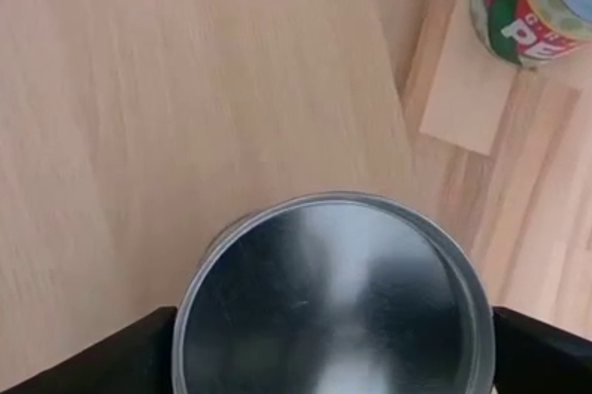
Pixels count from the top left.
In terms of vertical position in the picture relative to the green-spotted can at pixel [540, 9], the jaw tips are further down.
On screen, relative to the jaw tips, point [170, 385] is lower.
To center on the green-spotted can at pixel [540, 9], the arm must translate right.
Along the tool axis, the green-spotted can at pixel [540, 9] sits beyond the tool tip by 139 millimeters.
